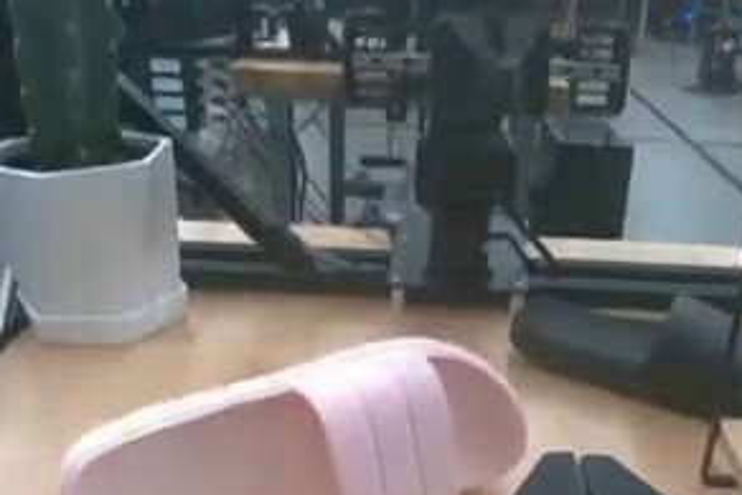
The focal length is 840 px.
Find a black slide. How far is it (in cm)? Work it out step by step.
Pixel: (654, 359)
Opposite edges: (654, 401), (687, 297)
Size in pixels = √((687 − 654)² + (401 − 297)²) = 109 px
Physical size ≈ 8.2 cm
Depth = focal length × physical size ÷ size in pixels = 840 × 8.2 ÷ 109 = 63.2 cm
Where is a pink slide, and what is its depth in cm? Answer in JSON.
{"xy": [344, 445], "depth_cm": 41.0}
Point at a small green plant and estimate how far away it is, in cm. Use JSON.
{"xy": [62, 19], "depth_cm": 55.6}
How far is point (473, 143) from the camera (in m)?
0.68
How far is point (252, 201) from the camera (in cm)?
71.3
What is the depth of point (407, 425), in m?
0.43
